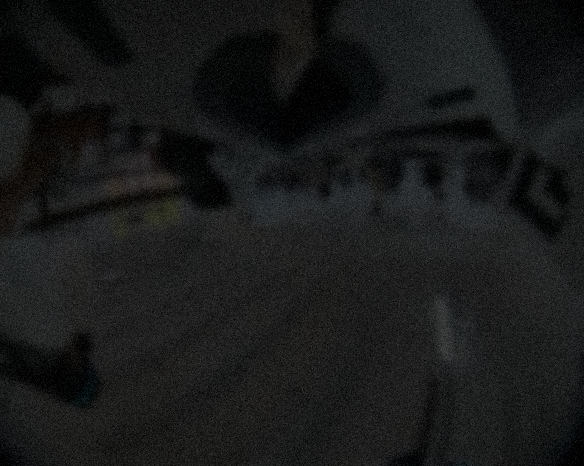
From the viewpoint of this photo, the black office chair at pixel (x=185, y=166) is 0.54 meters away.
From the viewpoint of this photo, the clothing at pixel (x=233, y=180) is 0.64 meters away.
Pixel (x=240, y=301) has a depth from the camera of 4.18 meters.
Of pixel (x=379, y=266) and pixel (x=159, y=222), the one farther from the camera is pixel (x=159, y=222).
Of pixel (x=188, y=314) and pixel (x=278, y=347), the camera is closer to pixel (x=278, y=347).
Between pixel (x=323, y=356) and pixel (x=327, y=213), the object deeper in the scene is pixel (x=327, y=213).
